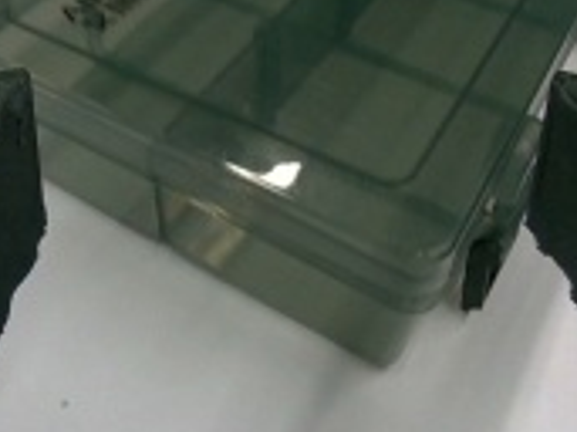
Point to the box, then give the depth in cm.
(318, 48), 22.4cm
